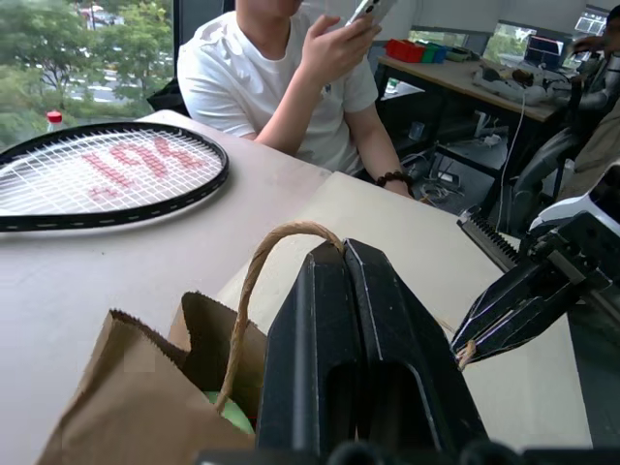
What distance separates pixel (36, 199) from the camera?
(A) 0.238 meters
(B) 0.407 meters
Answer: B
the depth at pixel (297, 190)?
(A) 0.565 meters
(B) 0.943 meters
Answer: A
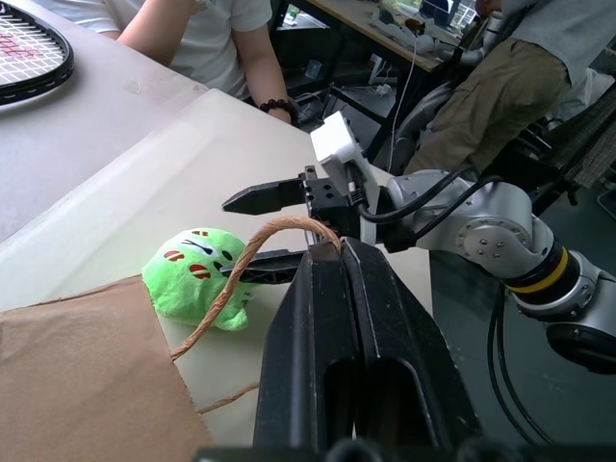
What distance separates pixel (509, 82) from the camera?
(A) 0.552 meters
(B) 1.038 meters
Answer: B
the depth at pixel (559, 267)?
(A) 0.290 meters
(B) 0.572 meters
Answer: A
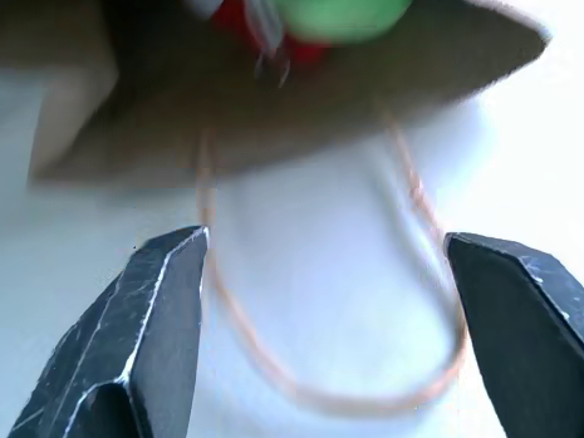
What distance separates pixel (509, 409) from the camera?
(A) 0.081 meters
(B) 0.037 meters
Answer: A
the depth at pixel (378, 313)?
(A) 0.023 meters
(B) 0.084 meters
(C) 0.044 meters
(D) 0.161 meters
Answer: D
